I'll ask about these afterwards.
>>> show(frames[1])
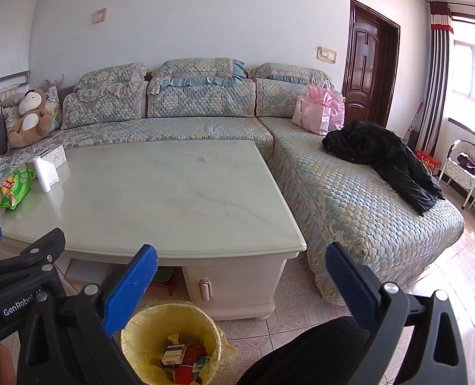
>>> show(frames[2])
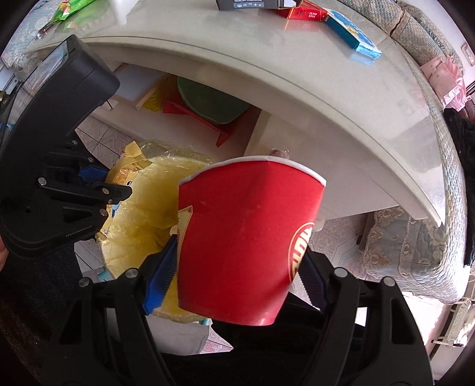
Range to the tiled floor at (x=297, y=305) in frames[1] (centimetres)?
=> The camera is 75.5 centimeters from the tiled floor at (x=297, y=305) in frames[1].
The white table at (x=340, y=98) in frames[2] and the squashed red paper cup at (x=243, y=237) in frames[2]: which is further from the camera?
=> I'd go with the white table.
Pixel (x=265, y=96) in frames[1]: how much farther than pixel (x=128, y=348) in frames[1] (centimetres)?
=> Just about 131.3 centimeters.
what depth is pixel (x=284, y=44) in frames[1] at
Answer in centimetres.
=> About 172.7 centimeters from the camera.
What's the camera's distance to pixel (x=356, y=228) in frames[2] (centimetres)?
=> The camera is 60.4 centimeters from pixel (x=356, y=228) in frames[2].
